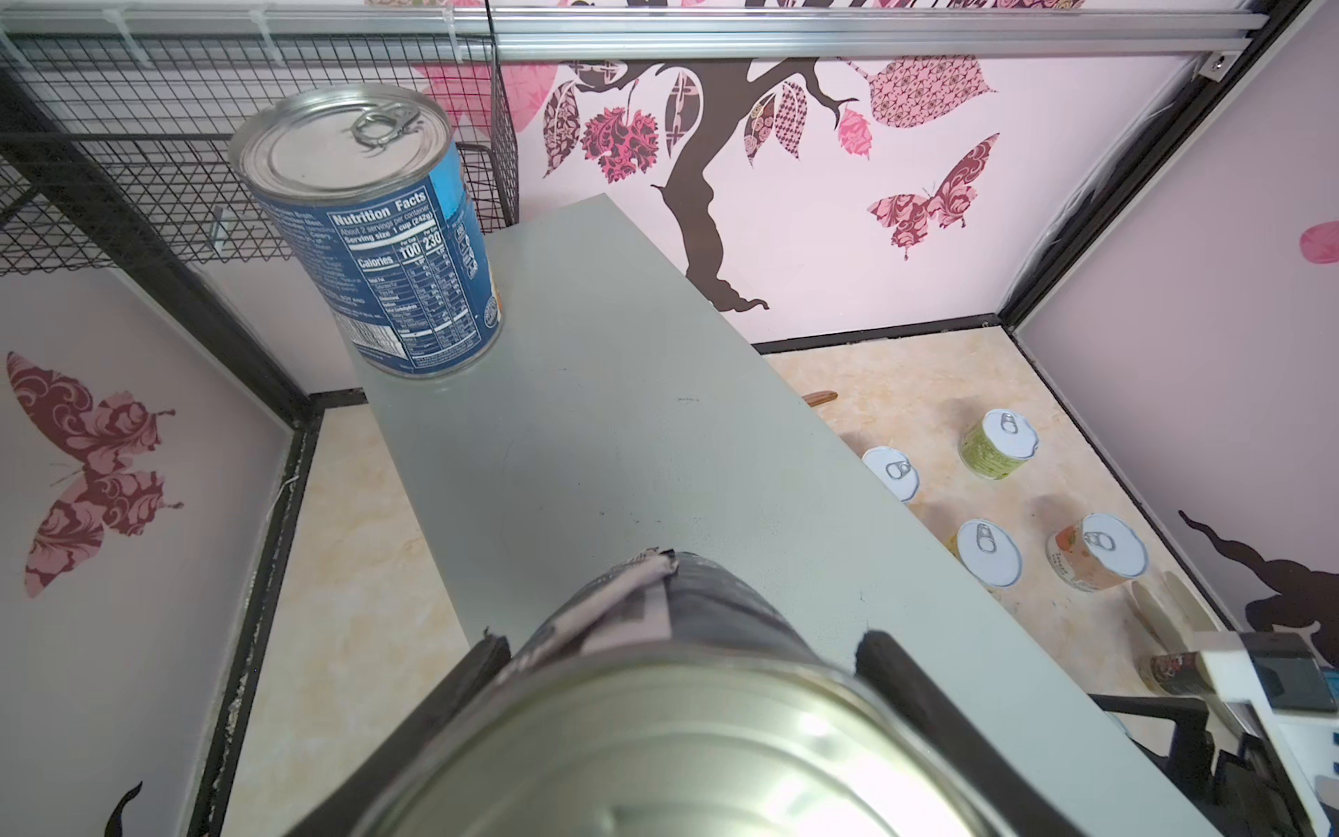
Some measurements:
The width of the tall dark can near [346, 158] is 8.0 cm.
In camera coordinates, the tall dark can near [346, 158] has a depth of 19.4 cm.
